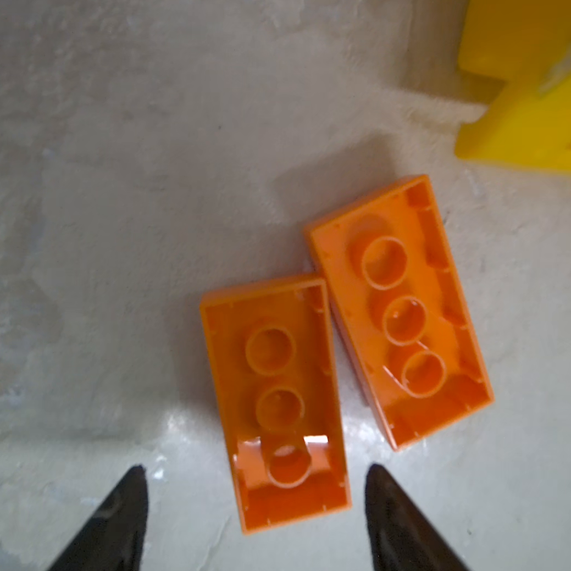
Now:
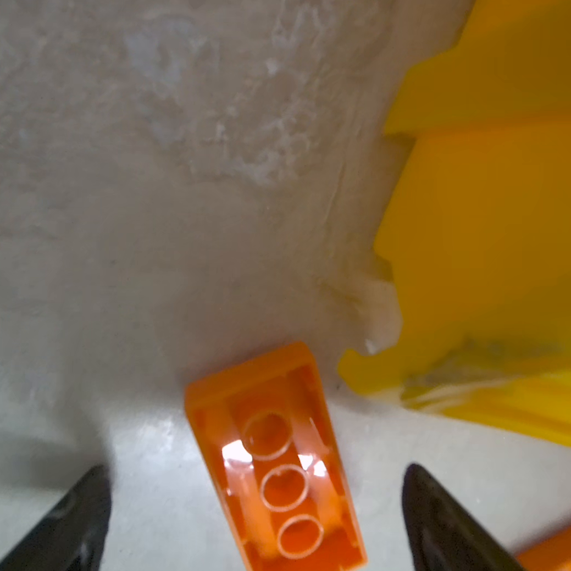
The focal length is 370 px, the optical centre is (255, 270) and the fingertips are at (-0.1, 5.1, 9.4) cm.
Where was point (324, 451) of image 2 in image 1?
[442, 275]
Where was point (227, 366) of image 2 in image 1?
[337, 208]
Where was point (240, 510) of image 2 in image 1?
[365, 348]
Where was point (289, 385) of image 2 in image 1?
[404, 210]
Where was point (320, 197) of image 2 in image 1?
[397, 27]
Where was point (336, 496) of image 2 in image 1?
[457, 326]
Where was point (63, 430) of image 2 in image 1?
[198, 296]
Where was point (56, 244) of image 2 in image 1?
[170, 118]
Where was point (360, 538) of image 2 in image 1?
[485, 374]
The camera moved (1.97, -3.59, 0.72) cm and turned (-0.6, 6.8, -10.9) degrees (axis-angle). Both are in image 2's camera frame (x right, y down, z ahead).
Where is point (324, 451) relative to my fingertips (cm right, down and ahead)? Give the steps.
Match in image 1: (442, 275)
Lens distortion: small
With the camera's turn undone = (442, 275) rotated by (0.6, -6.8, 10.9) degrees = (386, 300)
Disparity in y = 300 - 451 = -151 px
Pixels from centre = 300 - 270 = 30 px
Depth = (focal length * move down - pixels from centre * move ahead) / disparity = (370 * (-3.59) - 30 * 0.72) / (-151) = (-1328.3 - 21.6) / (-151) = -1349.9 / (-151) = 8.9 cm
Right of the camera: about 1.7 cm
Down from the camera: about 4.1 cm
From the fingertips = (right, down, depth) - fingertips = (1.7, 4.1, 8.9) - (-0.1, 5.1, 9.4) = (1.8, -1.0, -0.5) cm
Between the fingers? maybe
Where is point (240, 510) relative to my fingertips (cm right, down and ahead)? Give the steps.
Match in image 1: (365, 348)
Lens distortion: small
With the camera's turn undone = (365, 348) rotated by (0.6, -6.8, 10.9) degrees = (303, 357)
Disparity in y = 357 - 510 = -153 px
Pixels from centre = 357 - 270 = 87 px
Depth = (focal length * move down - pixels from centre * move ahead) / disparity = (370 * (-3.59) - 87 * 0.72) / (-153) = (-1328.3 - 62.64) / (-153) = -1390.94 / (-153) = 9.1 cm
Right of the camera: about -0.3 cm
Down from the camera: about 5.5 cm
From the fingertips = (right, down, depth) - fingertips = (-0.3, 5.5, 9.1) - (-0.1, 5.1, 9.4) = (-0.2, 0.4, -0.3) cm
Between the fingers? yes
